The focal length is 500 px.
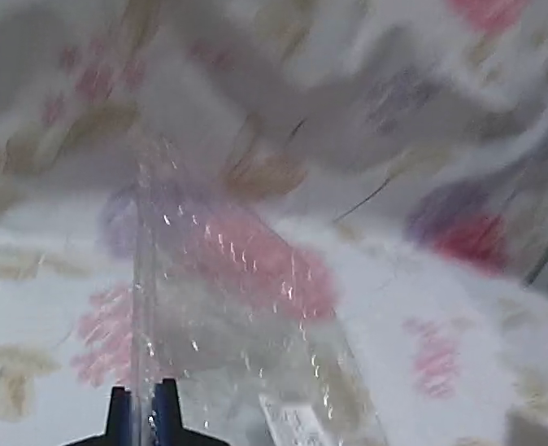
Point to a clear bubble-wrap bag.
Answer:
(223, 303)

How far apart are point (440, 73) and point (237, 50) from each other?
0.501 ft

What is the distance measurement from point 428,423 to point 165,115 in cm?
22.4

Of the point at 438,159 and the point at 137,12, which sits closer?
the point at 137,12

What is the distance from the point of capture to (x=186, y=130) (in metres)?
0.30

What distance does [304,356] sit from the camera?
24.5 cm

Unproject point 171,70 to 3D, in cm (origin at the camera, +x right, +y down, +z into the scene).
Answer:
(-5.3, -8.6, 26.8)

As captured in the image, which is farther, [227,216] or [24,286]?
[227,216]

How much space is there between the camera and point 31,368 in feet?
0.58

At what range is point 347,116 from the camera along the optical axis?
1.094 ft

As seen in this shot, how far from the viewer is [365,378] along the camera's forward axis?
0.826 ft

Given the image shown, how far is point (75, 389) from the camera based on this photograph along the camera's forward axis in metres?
0.18

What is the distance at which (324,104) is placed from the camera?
0.32 m

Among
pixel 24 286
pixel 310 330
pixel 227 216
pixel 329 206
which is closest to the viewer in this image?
pixel 24 286

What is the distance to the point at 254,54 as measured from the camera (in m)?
0.28

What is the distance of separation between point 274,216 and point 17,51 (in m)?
0.21

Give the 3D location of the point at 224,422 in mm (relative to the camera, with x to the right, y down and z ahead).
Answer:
(-17, 76, 180)

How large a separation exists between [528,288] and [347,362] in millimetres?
262
